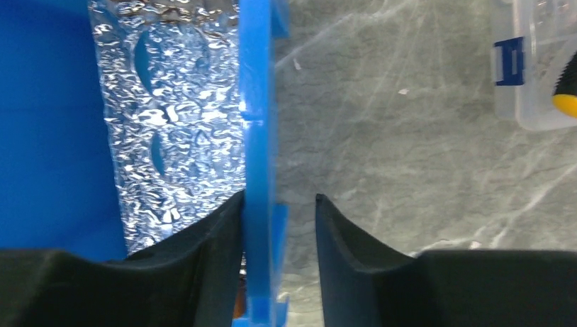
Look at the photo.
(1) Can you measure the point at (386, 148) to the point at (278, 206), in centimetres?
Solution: Somewhere around 9.2 cm.
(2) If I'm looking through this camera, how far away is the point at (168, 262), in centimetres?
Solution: 6.3 cm, roughly.
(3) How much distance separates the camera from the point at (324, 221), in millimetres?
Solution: Around 105 mm.
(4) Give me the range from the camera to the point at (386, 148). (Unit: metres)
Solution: Roughly 0.226 m from the viewpoint.
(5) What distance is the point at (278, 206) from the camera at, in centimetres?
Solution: 23.8 cm from the camera.
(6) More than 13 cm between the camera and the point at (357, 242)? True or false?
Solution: False
